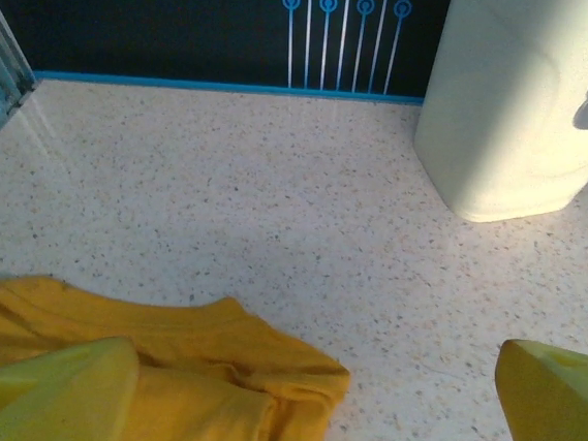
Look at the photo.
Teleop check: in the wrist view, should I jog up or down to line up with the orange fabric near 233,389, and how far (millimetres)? Move 107 millimeters down.
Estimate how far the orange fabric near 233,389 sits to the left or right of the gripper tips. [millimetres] Looks like 43 millimeters to the left.
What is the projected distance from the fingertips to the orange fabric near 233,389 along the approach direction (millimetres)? The orange fabric near 233,389 is 78 millimeters ahead.
